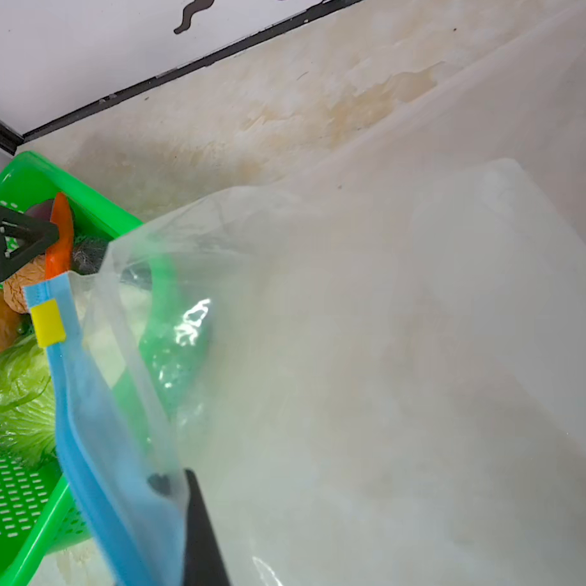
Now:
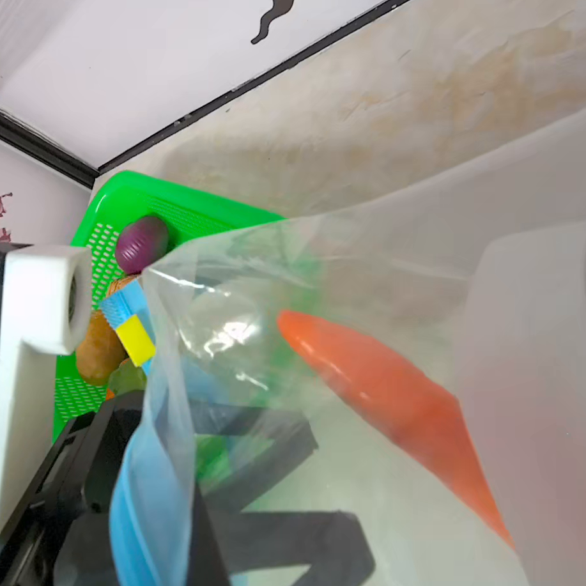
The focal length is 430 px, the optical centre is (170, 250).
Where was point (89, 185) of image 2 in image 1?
[11, 152]
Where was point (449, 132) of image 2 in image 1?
[327, 161]
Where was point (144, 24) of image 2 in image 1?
out of view
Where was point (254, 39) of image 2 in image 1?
[176, 29]
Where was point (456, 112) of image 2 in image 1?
[336, 142]
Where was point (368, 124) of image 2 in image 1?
[264, 138]
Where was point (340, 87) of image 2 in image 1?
[246, 95]
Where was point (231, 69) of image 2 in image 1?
[157, 56]
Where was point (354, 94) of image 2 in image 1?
[257, 105]
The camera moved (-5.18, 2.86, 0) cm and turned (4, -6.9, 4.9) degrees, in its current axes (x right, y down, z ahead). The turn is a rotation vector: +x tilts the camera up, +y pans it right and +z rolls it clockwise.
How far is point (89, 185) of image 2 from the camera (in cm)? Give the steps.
In image 1: (11, 152)
Lens distortion: small, but non-square pixels can throw off triangulation
Depth ~ 87.7 cm
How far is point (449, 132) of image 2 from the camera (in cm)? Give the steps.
In image 1: (327, 161)
Lens distortion: small, but non-square pixels can throw off triangulation
Depth ~ 32.0 cm
